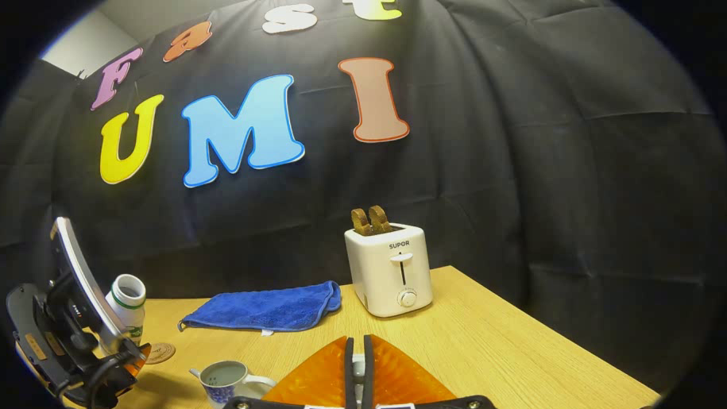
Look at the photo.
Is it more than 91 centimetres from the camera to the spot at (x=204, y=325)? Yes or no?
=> no
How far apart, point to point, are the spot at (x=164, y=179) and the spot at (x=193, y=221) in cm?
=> approximately 18.4 centimetres
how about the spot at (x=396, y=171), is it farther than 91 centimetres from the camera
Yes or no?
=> no
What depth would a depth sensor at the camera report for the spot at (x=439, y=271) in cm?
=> approximately 61.8 centimetres
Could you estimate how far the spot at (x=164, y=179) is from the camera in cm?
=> approximately 58.9 centimetres
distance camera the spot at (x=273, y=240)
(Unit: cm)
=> approximately 62.9 centimetres
